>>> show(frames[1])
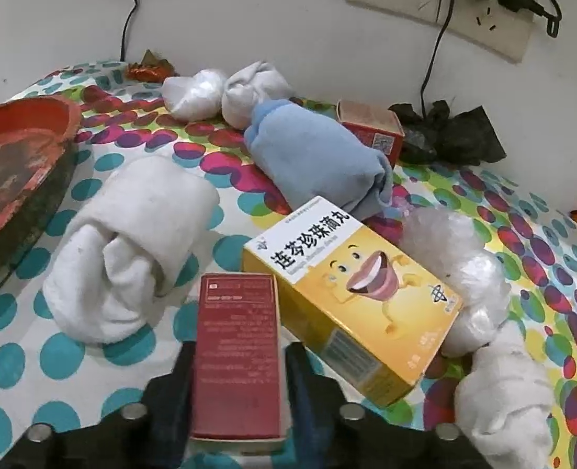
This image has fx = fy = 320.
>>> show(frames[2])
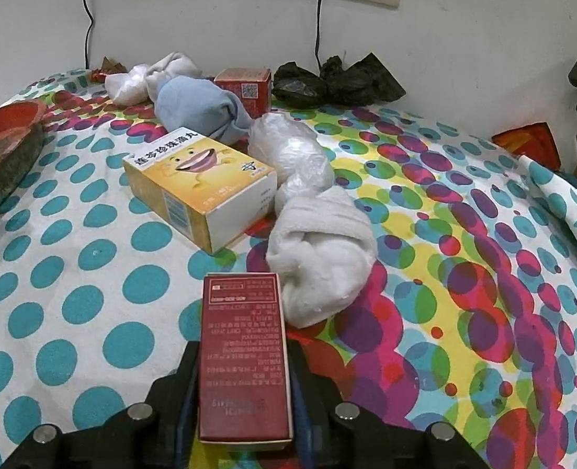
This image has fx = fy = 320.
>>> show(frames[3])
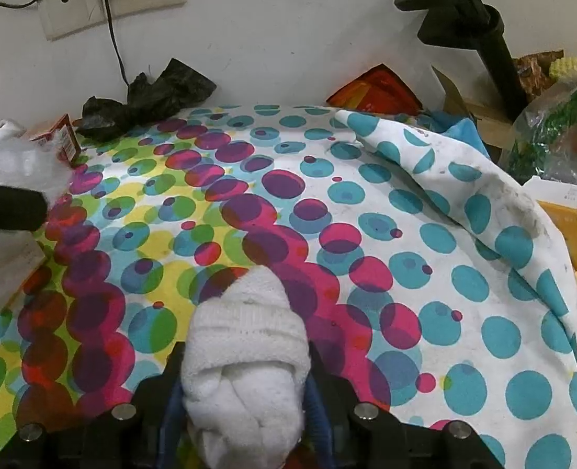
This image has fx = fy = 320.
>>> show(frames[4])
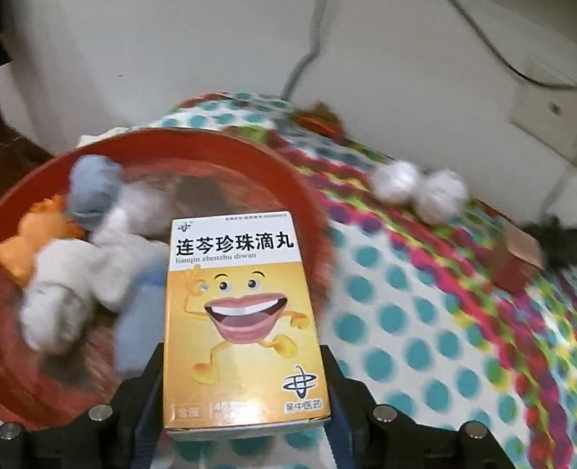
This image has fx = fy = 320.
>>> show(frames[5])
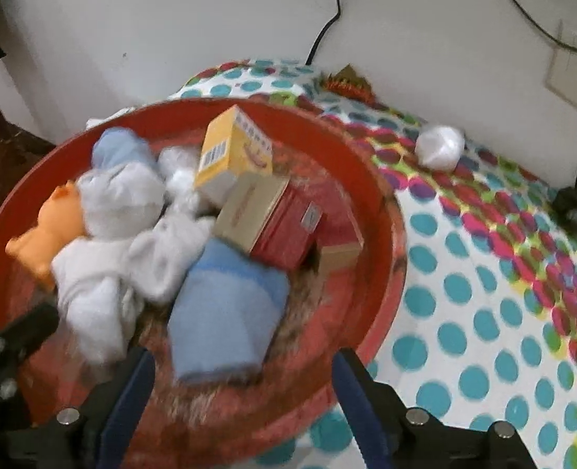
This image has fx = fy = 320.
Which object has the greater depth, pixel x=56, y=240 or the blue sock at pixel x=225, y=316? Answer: Pixel x=56, y=240
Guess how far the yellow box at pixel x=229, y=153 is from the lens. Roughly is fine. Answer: About 0.20 meters
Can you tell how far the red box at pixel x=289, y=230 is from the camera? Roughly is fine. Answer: About 0.18 meters
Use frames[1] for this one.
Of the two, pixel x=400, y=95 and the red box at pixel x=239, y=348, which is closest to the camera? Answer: The red box at pixel x=239, y=348
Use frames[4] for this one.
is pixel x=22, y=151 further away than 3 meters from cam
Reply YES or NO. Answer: NO
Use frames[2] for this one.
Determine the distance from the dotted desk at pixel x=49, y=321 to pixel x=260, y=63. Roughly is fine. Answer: About 0.35 meters
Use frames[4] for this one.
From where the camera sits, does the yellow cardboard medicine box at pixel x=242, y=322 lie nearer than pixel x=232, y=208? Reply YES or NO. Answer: YES
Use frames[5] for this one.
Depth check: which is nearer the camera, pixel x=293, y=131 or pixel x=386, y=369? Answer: Pixel x=386, y=369
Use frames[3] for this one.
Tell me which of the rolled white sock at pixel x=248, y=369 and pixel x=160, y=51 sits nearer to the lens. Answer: The rolled white sock at pixel x=248, y=369
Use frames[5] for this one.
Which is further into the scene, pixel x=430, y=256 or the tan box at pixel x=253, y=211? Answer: Pixel x=430, y=256
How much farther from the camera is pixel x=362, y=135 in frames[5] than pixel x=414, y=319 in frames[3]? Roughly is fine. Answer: 0.19 meters
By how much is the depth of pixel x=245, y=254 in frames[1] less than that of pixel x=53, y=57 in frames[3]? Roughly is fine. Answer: 0.12 meters
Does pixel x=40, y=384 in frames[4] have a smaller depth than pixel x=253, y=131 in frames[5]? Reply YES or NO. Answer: YES
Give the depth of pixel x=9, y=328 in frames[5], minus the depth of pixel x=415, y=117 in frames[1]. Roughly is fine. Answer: -0.15 meters
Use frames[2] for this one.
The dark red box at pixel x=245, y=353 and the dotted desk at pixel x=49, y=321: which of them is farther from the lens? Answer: The dotted desk
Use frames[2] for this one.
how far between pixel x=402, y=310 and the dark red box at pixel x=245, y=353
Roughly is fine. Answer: About 0.08 meters
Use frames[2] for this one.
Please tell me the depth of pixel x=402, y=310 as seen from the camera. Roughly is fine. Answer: About 0.14 meters
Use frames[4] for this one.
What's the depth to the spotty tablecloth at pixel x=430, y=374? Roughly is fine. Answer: About 0.20 meters
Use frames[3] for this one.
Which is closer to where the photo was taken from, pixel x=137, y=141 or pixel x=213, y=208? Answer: Pixel x=213, y=208
